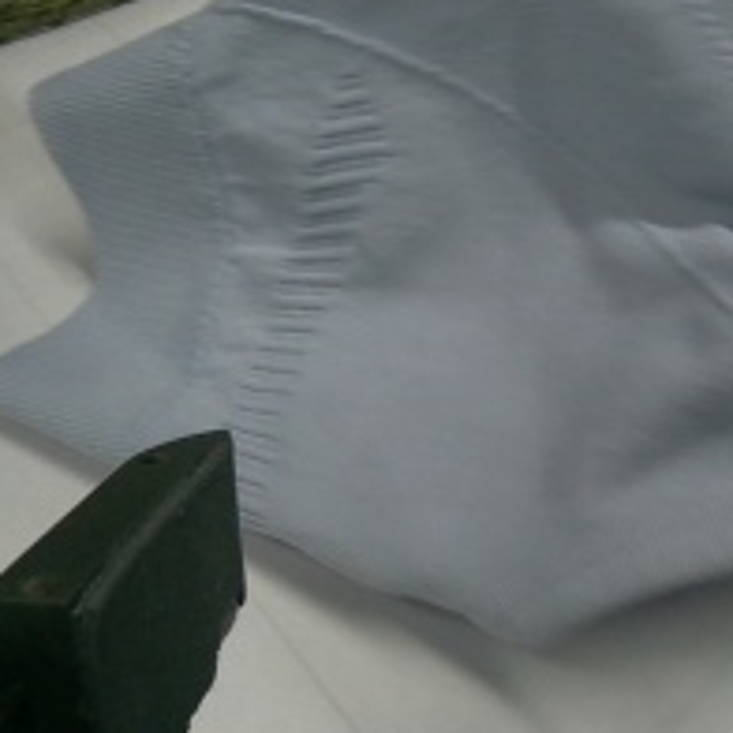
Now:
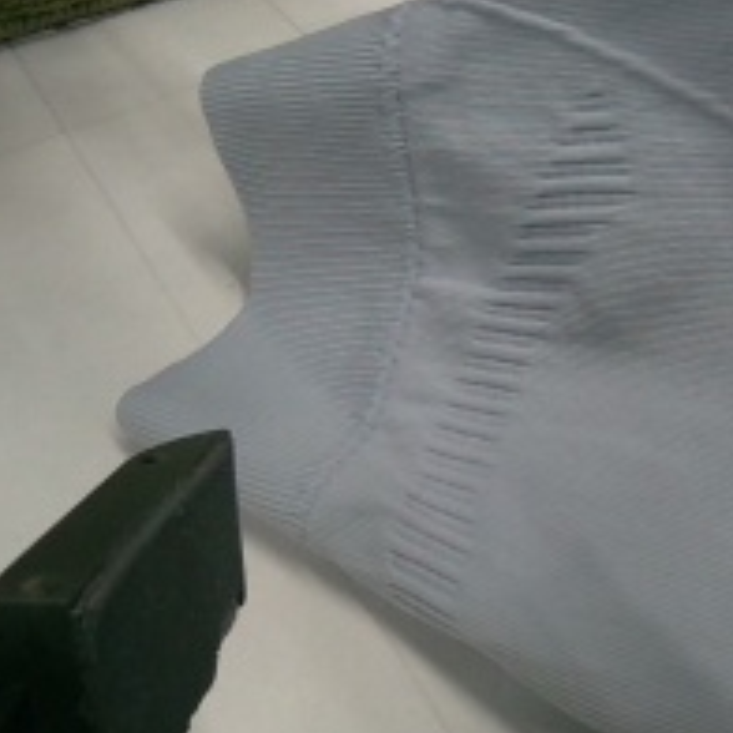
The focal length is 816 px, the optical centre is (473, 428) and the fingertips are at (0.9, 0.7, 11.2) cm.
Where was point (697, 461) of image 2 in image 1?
[460, 369]
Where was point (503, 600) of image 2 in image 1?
[302, 495]
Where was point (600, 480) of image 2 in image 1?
[382, 393]
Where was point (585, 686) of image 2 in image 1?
[369, 552]
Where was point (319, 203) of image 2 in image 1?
[140, 192]
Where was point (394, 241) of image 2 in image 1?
[206, 218]
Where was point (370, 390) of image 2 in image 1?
[194, 346]
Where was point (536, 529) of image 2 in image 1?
[329, 437]
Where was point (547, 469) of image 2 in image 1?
[340, 390]
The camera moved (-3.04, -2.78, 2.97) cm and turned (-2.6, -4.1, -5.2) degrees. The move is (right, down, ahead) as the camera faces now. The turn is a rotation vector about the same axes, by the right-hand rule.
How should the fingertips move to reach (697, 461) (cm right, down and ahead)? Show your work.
Same point in image 1: (460, 369)
Lens distortion: small
Corrected for the turn = (460, 369) rotated by (2.6, 4.1, 5.2) degrees = (526, 333)
Shift in x = 526 − 697 = -171 px
Pixels from centre = 526 − 473 = 53 px
Depth = (focal length × move right − pixels from centre × move ahead) / shift = (816 × (-3.04) − 53 × 2.97) / (-171) = (-2480.64 − 157.41) / (-171) = -2638.05 / (-171) = 15.4 cm
Right of the camera = (x − centre x) × depth / focal length = (697 − 473) × 15.4 / 816 = 4.2 cm
Down from the camera = (y − centre y) × depth / focal length = (461 − 428) × 15.4 / 816 = 0.6 cm
Offset = (right, down, depth) − fingertips = (4.2, 0.6, 15.4) − (0.9, 0.7, 11.2) = (3.3, -0.1, 4.2) cm
Between the fingers? no
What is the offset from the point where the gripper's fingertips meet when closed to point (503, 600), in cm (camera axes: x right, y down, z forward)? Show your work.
Same point in image 1: (302, 495)
Lens distortion: small
Corrected for the turn = (302, 495) rotated by (2.6, 4.1, 5.2) degrees = (359, 444)
Shift in y = 444 − 600 = -156 px
Pixels from centre = 444 − 428 = 16 px
Depth = (focal length × move down − pixels from centre × move ahead) / shift = (816 × (-2.78) − 16 × 2.97) / (-156) = (-2268.48 − 47.52) / (-156) = -2316 / (-156) = 14.8 cm
Right of the camera = (x − centre x) × depth / focal length = (503 − 473) × 14.8 / 816 = 0.5 cm
Down from the camera = (y − centre y) × depth / focal length = (600 − 428) × 14.8 / 816 = 3.1 cm
Offset = (right, down, depth) − fingertips = (0.5, 3.1, 14.8) − (0.9, 0.7, 11.2) = (-0.4, 2.4, 3.6) cm
Between the fingers? no
